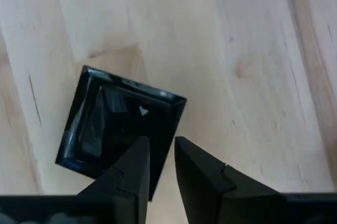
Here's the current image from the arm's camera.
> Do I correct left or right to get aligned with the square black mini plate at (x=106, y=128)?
Hmm, left.
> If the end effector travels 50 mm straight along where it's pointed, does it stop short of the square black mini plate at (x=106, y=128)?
no
